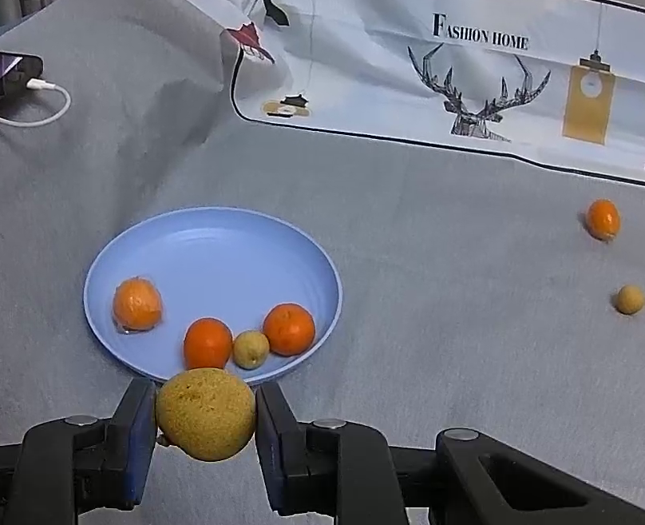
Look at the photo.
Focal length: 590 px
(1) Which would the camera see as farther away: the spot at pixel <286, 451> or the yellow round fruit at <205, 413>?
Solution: the yellow round fruit at <205, 413>
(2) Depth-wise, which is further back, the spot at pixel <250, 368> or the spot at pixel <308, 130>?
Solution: It would be the spot at pixel <308, 130>.
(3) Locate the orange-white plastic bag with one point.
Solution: I can't tell, because I don't see any orange-white plastic bag.
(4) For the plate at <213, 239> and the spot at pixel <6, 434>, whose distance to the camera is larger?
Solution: The more distant is the plate at <213, 239>.
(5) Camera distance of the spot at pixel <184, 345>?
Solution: Maybe 405 millimetres.
